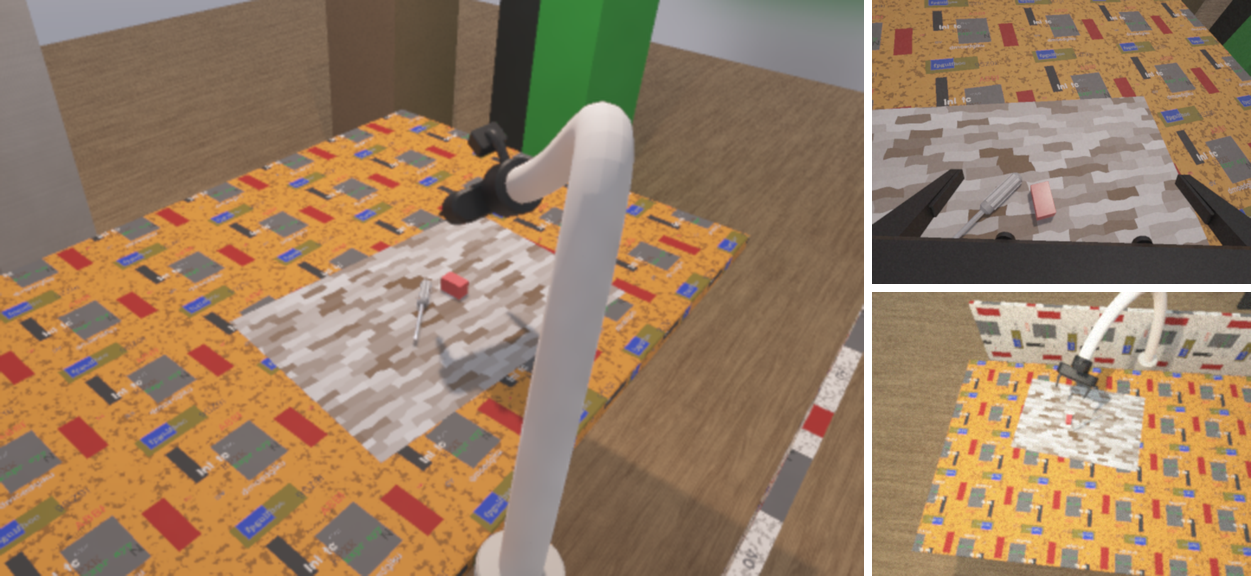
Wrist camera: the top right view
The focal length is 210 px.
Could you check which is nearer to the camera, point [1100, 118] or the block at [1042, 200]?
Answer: block at [1042, 200]
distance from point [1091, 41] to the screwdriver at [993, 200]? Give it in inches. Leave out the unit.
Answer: 14.5
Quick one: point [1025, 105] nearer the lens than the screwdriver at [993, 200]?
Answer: Nope
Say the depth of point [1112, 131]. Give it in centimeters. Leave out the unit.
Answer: 33.5
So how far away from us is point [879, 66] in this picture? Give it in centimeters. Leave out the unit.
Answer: 33.5
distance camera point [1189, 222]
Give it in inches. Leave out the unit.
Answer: 11.1
